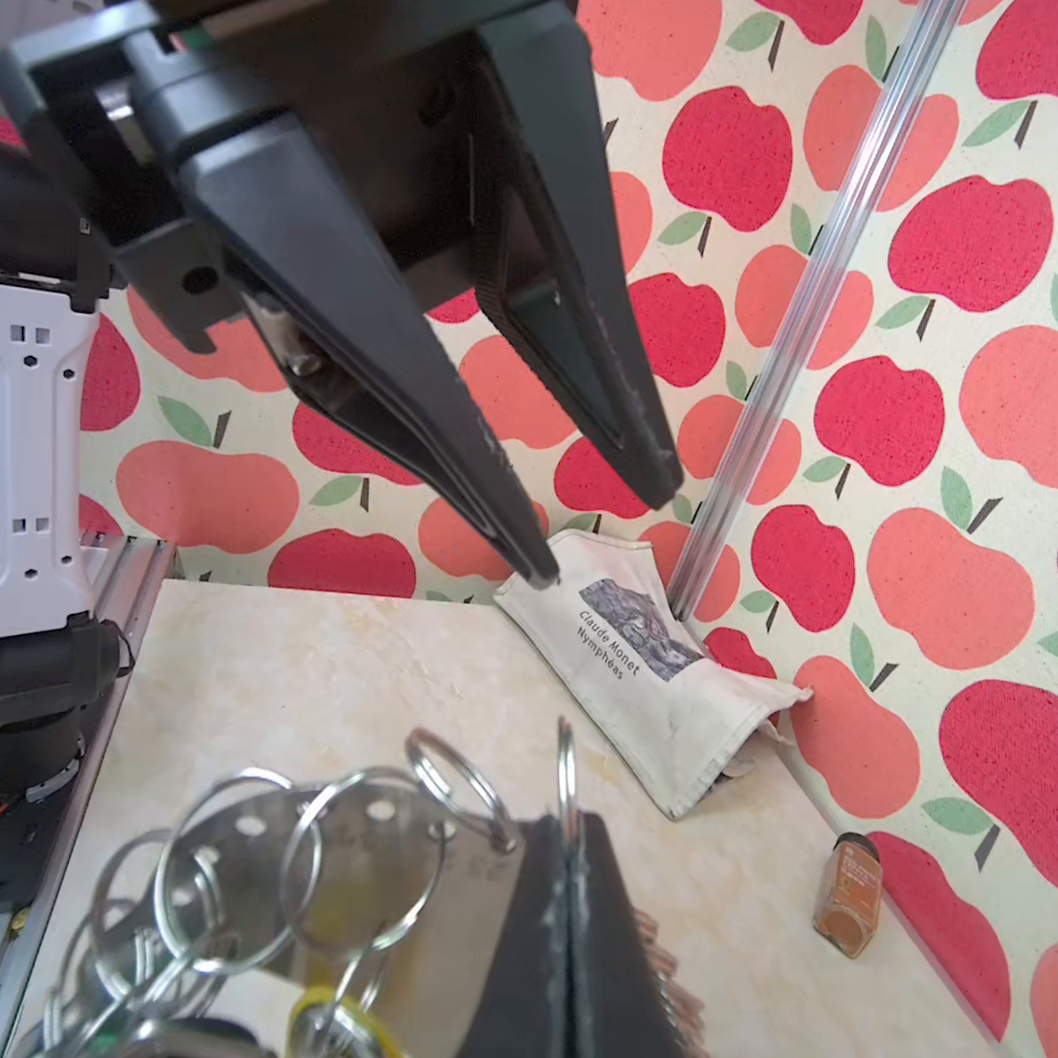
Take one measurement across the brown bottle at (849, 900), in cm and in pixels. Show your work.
Actual size ≈ 10.3 cm
Opposite edges: (839, 948), (863, 835)
Size in pixels = √((863 − 839)² + (948 − 835)²) = 116 px
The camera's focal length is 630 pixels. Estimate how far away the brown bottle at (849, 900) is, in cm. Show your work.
Depth = focal length × actual size ÷ size in pixels = 630 × 10.3 ÷ 116 = 55.9 cm
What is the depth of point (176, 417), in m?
0.69
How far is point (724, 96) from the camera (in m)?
0.73
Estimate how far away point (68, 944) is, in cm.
38.5
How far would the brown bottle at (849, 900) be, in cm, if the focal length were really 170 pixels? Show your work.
Depth = focal length × actual size ÷ size in pixels = 170 × 10.3 ÷ 116 = 15.1 cm
